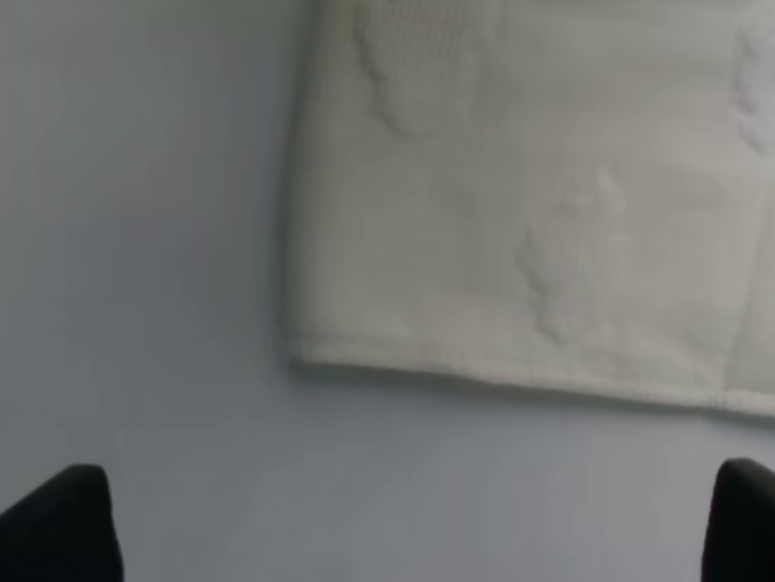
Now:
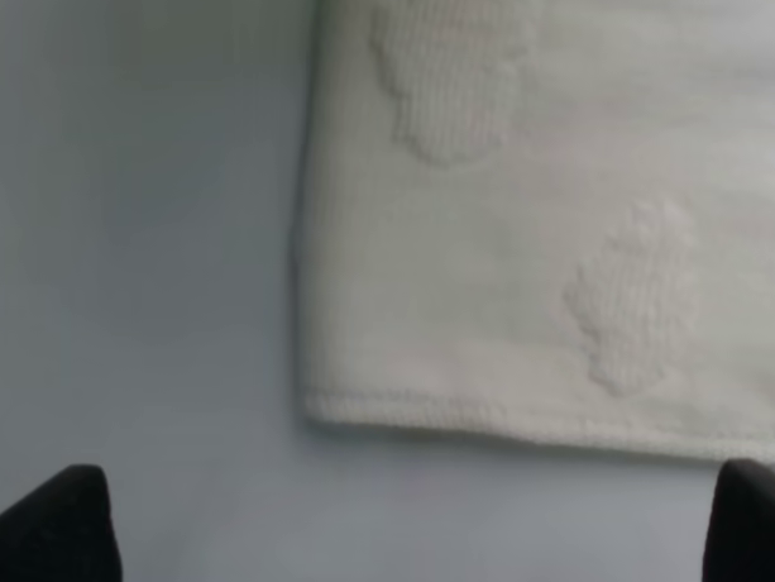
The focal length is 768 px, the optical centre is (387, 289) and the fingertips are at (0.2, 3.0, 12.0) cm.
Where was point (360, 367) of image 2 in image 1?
[338, 314]
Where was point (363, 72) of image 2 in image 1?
[346, 57]
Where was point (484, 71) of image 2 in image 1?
[450, 59]
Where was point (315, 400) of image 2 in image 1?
[298, 342]
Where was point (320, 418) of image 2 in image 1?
[302, 358]
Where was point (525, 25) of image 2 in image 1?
[484, 21]
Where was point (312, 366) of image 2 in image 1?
[296, 312]
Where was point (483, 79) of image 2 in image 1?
[449, 65]
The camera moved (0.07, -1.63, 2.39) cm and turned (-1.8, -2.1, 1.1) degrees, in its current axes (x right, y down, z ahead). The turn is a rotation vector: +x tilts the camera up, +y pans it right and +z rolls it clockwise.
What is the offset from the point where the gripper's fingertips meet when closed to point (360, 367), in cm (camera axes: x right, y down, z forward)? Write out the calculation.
In image 1: (338, 314)
Lens distortion: small
Without the rotation = (338, 314) rotated by (1.8, 2.1, -1.1) degrees = (366, 291)
Shift in y = 291 - 367 = -76 px
Pixels from centre = 291 - 289 = 2 px
Depth = (focal length × move down - pixels from centre × move ahead) / shift = (768 × (-1.63) - 2 × 2.39) / (-76) = (-1251.84 - 4.78) / (-76) = -1256.62 / (-76) = 16.5 cm
Right of the camera = (x - centre x) × depth / focal length = (360 - 387) × 16.5 / 768 = -0.6 cm
Down from the camera = (y - centre y) × depth / focal length = (367 - 289) × 16.5 / 768 = 1.7 cm
Offset = (right, down, depth) - fingertips = (-0.6, 1.7, 16.5) - (0.2, 3.0, 12.0) = (-0.8, -1.3, 4.5) cm
Would the fingertips close on that exact spot? no
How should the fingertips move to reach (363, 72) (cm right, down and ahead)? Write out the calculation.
In image 1: (346, 57)
Lens distortion: small
Without the rotation = (346, 57) rotated by (1.8, 2.1, -1.1) degrees = (369, 31)
Shift in y = 31 - 72 = -41 px
Pixels from centre = 31 - 289 = -258 px
Depth = (focal length × move down - pixels from centre × move ahead) / shift = (768 × (-1.63) - (-258) × 2.39) / (-41) = (-1251.84 - (-616.62)) / (-41) = -635.22 / (-41) = 15.5 cm
Right of the camera = (x - centre x) × depth / focal length = (363 - 387) × 15.5 / 768 = -0.5 cm
Down from the camera = (y - centre y) × depth / focal length = (72 - 289) × 15.5 / 768 = -4.4 cm
Offset = (right, down, depth) - fingertips = (-0.5, -4.4, 15.5) - (0.2, 3.0, 12.0) = (-0.7, -7.4, 3.5) cm
Would the fingertips close on that exact spot? no
